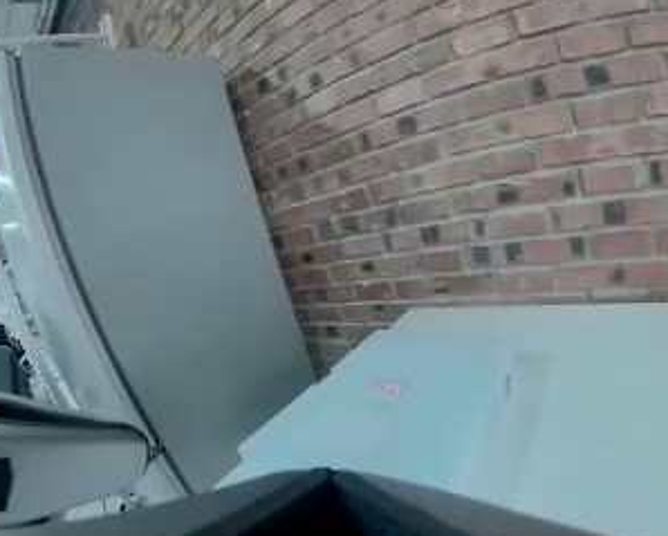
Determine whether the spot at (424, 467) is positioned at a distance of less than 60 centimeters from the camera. Yes.
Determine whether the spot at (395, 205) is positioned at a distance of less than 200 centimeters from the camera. Yes.
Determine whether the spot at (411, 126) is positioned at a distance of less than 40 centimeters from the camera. No.
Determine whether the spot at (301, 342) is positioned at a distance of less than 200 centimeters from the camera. Yes.
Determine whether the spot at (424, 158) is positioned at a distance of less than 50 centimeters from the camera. No.
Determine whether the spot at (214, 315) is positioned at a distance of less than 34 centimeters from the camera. No.
